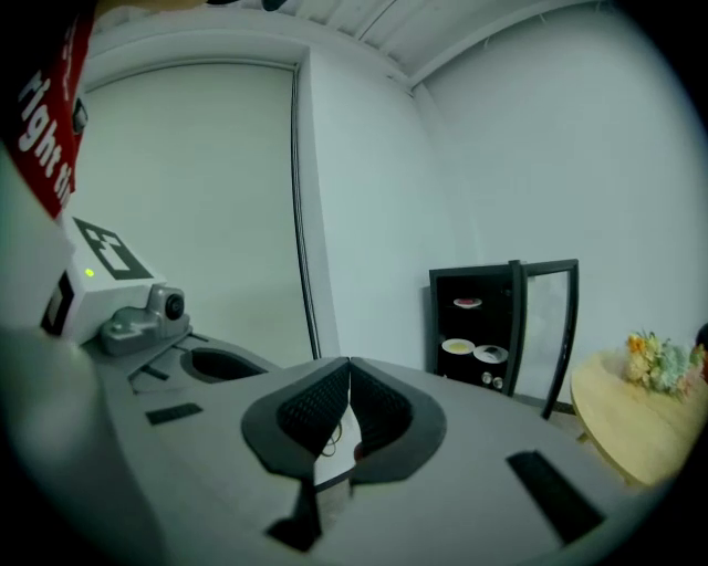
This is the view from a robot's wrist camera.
### Taking pixel (336, 181) as the closer one, how much farther is pixel (418, 139)?
Around 36.0 cm

### Is pixel (282, 310) less than 160 cm from the camera?
Yes

### What's the straight distance from pixel (280, 279) over to pixel (418, 139)?
Around 132.5 cm

### From where the camera is, is pixel (345, 223) the more distant one compared to pixel (280, 279)?
No

